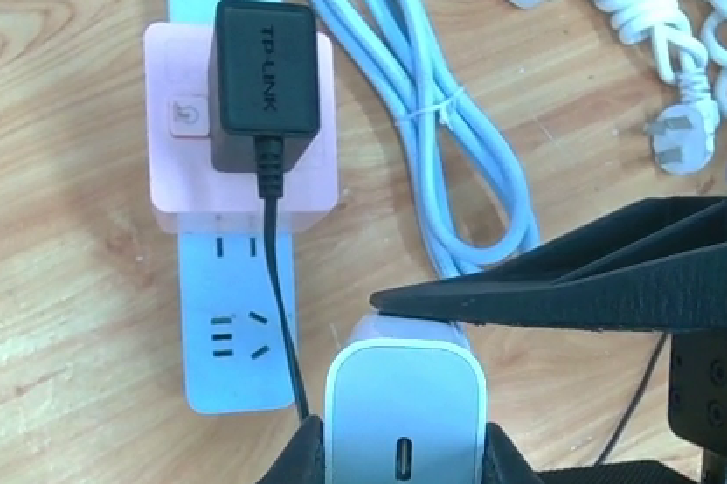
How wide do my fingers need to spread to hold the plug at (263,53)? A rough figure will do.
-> 3 centimetres.
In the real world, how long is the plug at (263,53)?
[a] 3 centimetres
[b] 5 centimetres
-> b
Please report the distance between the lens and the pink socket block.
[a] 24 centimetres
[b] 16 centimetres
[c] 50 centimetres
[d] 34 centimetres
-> a
